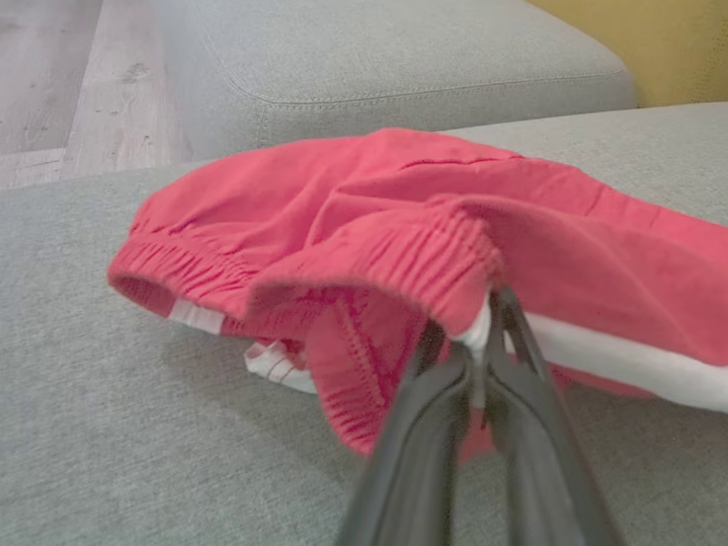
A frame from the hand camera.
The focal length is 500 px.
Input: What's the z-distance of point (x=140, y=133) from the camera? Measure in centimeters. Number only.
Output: 111.7
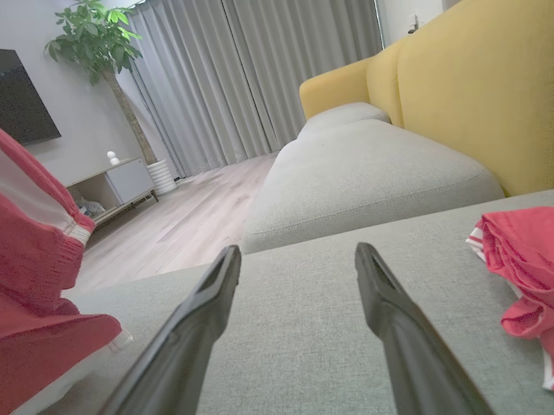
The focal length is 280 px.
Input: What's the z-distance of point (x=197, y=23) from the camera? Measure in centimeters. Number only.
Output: 335.0
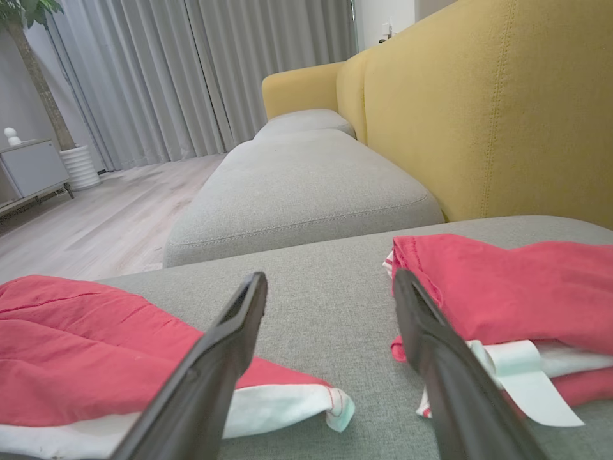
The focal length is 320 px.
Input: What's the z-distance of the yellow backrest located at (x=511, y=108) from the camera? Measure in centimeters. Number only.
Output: 45.3
